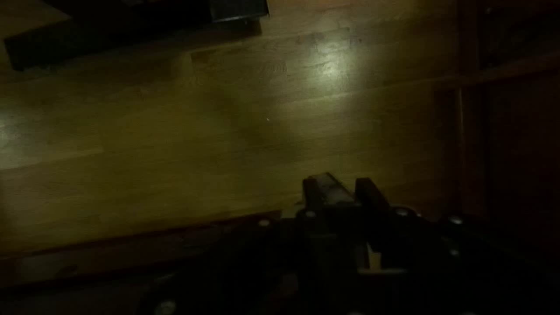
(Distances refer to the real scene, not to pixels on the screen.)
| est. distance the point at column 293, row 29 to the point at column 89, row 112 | 25 in |
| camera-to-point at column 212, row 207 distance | 38 in |
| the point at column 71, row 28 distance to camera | 29 in |
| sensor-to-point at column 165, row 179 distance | 37 in |
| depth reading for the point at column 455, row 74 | 36 in |
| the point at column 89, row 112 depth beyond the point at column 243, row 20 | 6 in |
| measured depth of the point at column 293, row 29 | 35 in |
